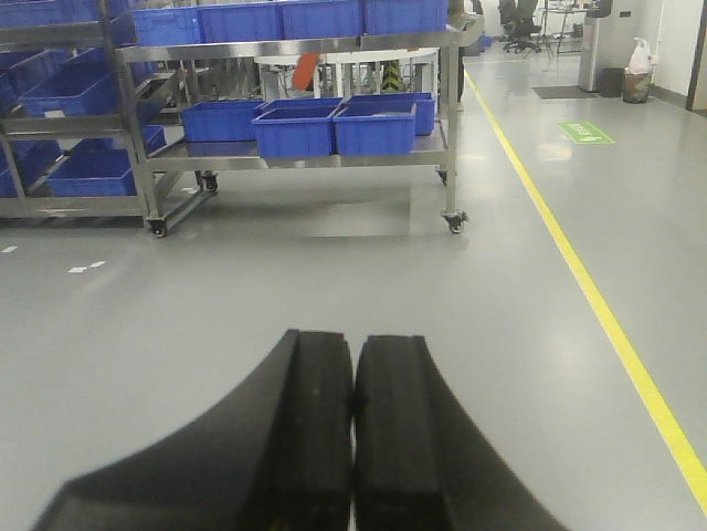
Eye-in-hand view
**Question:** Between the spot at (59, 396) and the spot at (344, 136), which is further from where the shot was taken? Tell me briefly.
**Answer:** The spot at (344, 136), by depth.

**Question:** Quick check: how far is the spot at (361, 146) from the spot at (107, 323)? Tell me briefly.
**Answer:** approx 1.20 metres

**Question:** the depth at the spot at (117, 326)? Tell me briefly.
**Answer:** Its depth is about 1.94 metres.

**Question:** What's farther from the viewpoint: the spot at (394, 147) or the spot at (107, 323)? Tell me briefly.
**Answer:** The spot at (394, 147), it's more distant.

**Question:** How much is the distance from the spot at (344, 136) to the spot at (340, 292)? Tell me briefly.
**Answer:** It's about 0.59 metres.

